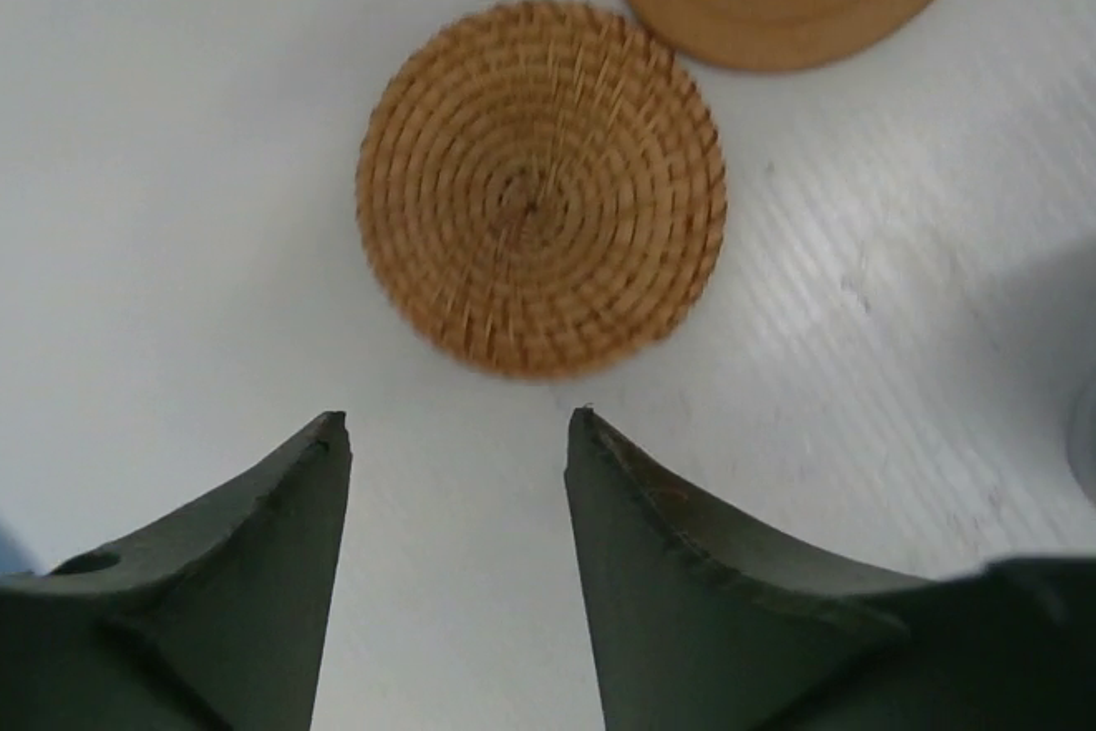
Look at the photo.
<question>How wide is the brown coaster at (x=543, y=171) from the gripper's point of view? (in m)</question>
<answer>0.106 m</answer>
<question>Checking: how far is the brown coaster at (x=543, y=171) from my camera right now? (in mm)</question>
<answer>203 mm</answer>
